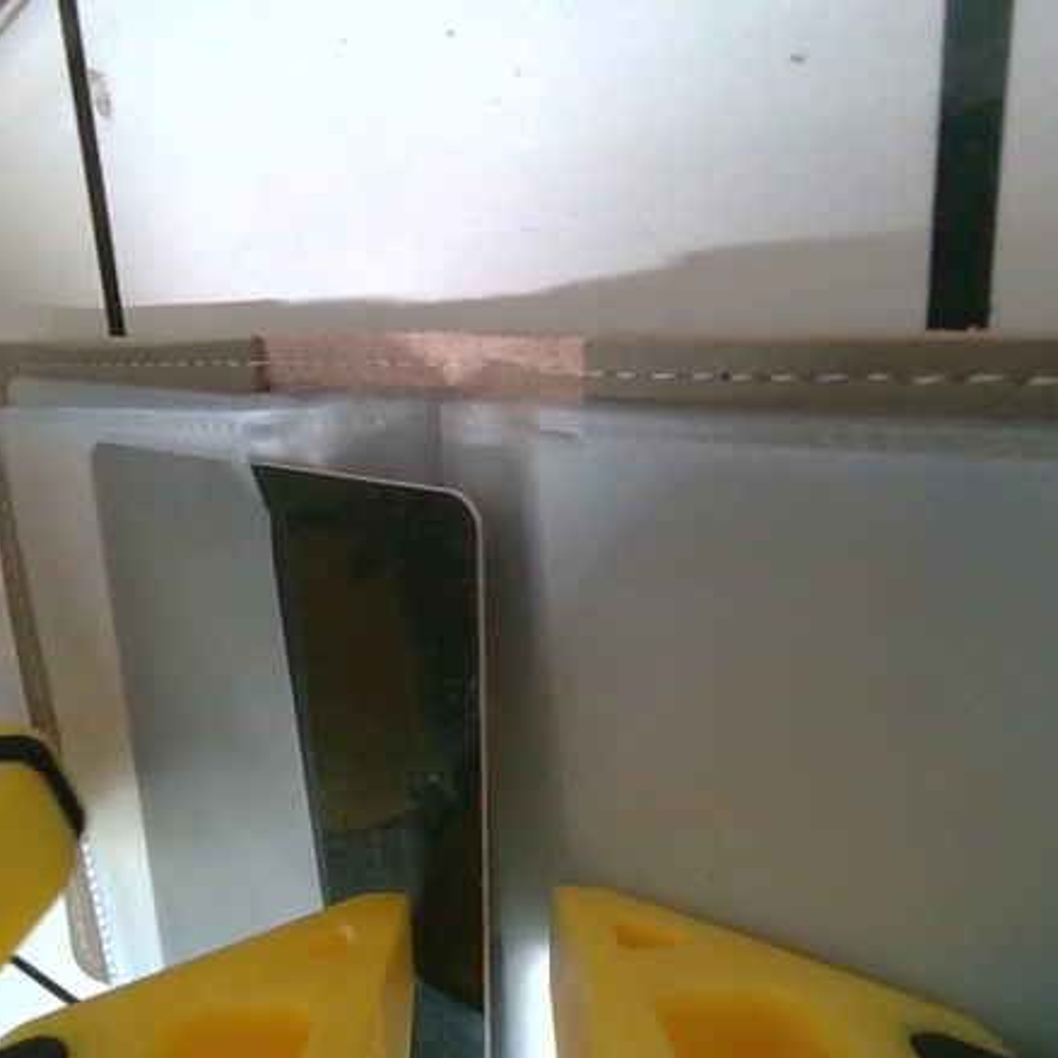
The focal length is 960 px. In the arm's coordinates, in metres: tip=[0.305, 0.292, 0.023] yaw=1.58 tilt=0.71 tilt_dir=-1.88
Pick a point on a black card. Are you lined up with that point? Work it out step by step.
Black card: at (379, 724)
Spot straight below the gripper: (483, 939)
Gap right in the image ≈ -0.009 m
Gap up in the image ≈ 0.022 m
Image right, in the arm's axes = (cos(yaw), sin(yaw)) = (cos(1.58), sin(1.58)) = (-0.009, 1.000)
Image up, in the arm's axes = (-sin(yaw), cos(yaw)) = (-1.000, -0.009)
Move = gap right × image right + gap up × image up = -0.009 × (-0.009, 1.000) + 0.022 × (-1.000, -0.009) = (-0.022, -0.009) m
New position = tip + move = (0.305, 0.292) + (-0.022, -0.009) = (0.283, 0.283) m
Distance to move = √((-0.022)² + (-0.009)²) = 0.024 m
Lined up (within 0.02 m)? 0.024 ≥ 0.02, so no
